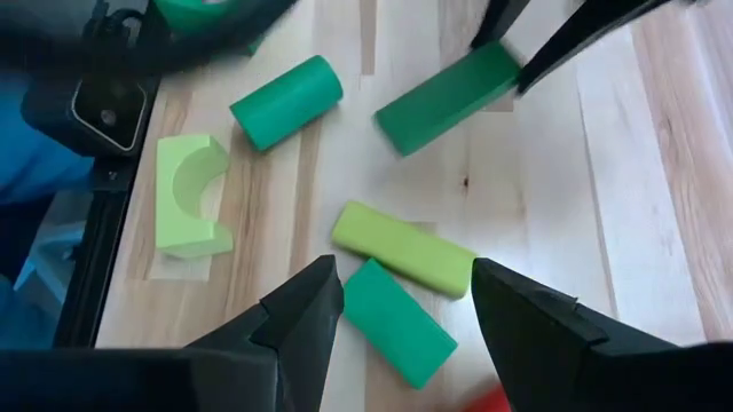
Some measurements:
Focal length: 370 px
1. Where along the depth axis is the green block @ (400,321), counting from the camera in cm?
About 18.0 cm
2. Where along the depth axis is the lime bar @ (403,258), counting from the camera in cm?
About 19.1 cm
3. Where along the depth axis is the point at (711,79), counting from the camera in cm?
About 24.2 cm
